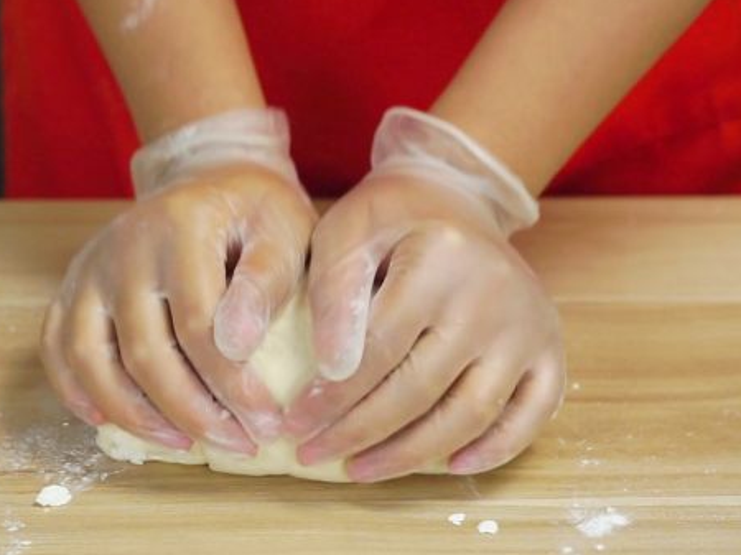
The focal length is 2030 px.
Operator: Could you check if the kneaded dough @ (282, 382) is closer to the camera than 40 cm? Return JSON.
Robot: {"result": false}
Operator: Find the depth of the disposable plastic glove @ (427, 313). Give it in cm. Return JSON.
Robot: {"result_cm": 80}
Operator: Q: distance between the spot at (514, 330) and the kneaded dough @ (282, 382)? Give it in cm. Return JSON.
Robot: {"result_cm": 9}
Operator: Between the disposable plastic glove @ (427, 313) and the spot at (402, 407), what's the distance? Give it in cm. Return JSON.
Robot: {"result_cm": 4}
